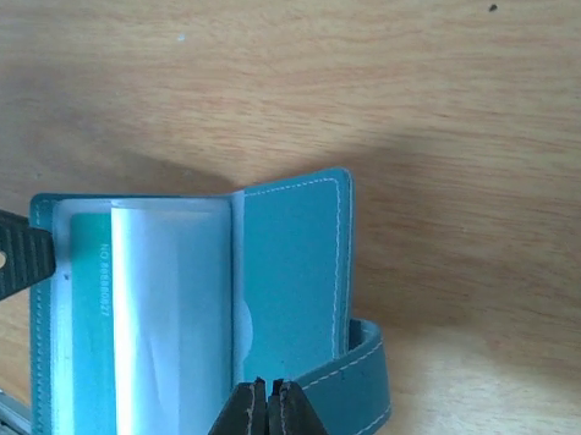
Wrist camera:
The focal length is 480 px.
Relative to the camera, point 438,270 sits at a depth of 16.0 centimeters.
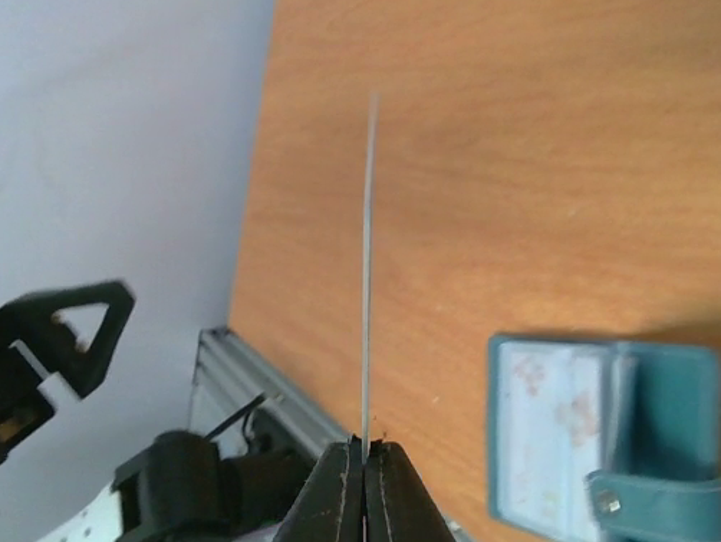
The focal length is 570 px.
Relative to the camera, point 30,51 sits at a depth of 59.0 centimeters.
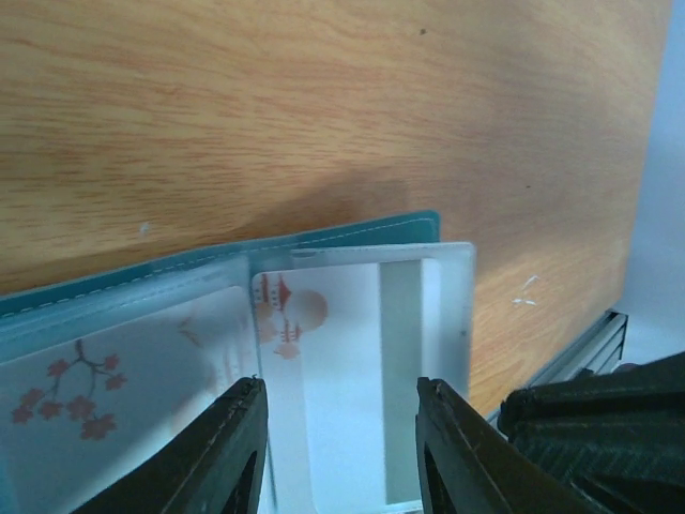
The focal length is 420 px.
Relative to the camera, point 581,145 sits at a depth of 33.1 centimeters.
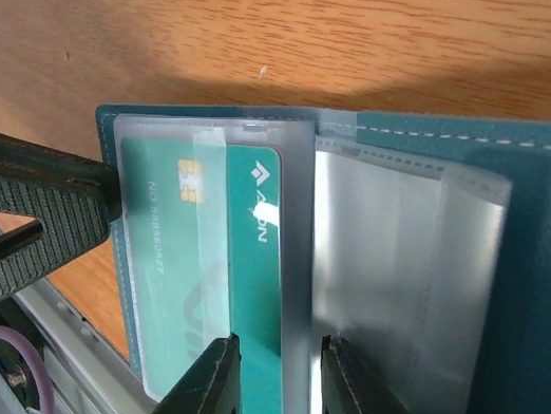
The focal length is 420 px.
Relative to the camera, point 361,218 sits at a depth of 8.4 centimeters.
